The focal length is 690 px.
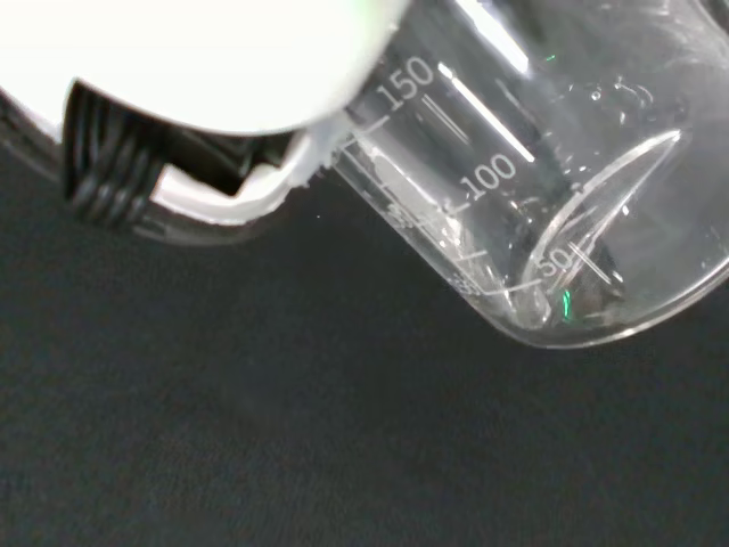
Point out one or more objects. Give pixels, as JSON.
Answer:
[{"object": "tilted held beaker", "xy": [547, 217]}]

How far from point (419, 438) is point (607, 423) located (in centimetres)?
7.0

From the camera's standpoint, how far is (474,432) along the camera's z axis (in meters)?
0.25

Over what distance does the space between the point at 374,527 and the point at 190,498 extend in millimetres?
64

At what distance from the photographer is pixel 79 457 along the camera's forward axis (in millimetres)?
238

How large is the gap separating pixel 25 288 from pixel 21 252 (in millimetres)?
13

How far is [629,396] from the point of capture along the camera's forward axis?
0.851 feet

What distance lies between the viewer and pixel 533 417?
0.26 metres

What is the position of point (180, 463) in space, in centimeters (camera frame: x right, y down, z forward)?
(-6.5, 6.5, 24.2)

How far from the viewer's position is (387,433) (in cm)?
25.0

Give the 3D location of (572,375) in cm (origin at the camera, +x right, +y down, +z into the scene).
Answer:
(7.5, 3.7, 25.8)

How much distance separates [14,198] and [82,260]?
1.24 inches

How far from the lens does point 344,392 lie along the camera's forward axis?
0.25 m

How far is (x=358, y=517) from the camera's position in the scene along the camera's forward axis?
246mm

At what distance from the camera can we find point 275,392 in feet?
0.81
